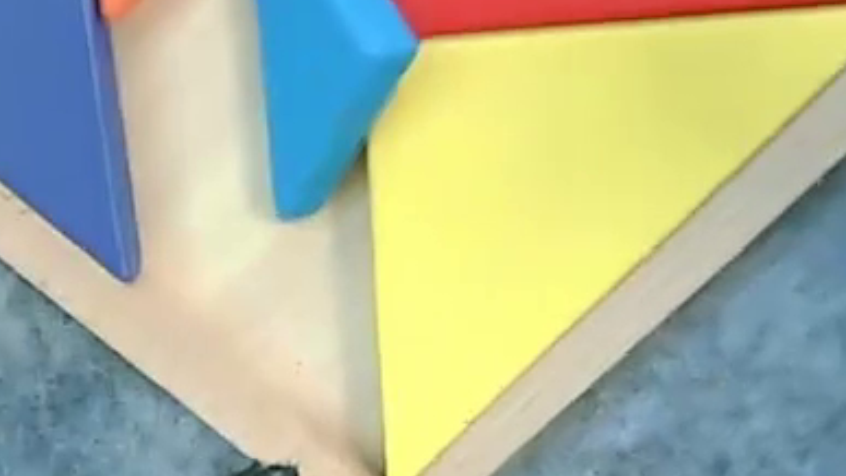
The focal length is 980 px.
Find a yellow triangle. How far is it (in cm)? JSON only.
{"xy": [538, 156], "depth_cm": 13.7}
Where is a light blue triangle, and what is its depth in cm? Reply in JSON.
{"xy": [339, 46], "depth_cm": 12.4}
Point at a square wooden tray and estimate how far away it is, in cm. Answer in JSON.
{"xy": [245, 315], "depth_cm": 15.8}
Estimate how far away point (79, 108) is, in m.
0.14
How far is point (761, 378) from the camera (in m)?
0.15
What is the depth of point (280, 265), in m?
0.15
